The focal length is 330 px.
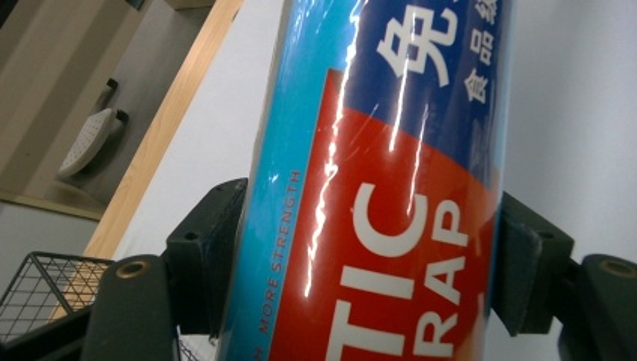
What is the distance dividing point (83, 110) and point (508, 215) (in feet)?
4.554

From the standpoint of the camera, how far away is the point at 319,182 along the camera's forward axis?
2.47 inches

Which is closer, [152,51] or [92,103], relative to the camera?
[92,103]

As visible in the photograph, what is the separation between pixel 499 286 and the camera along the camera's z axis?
79mm

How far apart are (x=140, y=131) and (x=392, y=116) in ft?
5.483

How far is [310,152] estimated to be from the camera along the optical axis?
0.065 meters

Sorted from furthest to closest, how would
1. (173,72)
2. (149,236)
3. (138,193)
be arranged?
(173,72)
(138,193)
(149,236)

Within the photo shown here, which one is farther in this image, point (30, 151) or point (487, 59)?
point (30, 151)

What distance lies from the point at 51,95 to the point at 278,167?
133.0 centimetres

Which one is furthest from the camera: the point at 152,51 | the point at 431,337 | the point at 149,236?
the point at 152,51

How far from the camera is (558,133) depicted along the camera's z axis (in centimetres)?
18.9

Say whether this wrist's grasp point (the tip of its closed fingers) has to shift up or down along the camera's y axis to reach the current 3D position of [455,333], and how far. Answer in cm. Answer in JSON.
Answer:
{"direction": "down", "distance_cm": 2.2}

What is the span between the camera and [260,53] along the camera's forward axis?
343 millimetres

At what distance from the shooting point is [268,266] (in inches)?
2.53

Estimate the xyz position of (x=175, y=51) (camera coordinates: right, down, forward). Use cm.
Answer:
(-70.4, -63.1, 158.9)

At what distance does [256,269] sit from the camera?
6.6 cm

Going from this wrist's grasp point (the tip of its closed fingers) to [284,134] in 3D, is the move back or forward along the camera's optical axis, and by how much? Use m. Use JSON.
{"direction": "back", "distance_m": 0.045}

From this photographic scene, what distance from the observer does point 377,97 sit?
0.207ft

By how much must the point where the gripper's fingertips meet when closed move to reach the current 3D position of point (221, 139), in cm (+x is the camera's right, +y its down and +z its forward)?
(-10.7, -4.9, 21.5)

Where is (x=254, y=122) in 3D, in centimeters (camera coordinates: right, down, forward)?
(-6.1, -5.6, 31.3)

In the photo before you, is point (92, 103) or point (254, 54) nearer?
point (254, 54)

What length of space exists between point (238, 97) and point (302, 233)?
11.91 inches

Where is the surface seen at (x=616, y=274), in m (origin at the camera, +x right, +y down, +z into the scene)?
(0.058, 0.018, 0.063)

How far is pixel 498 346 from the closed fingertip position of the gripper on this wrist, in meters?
0.129

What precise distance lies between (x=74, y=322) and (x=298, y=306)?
43mm

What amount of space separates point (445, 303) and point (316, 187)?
33 millimetres

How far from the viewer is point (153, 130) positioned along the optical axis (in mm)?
427
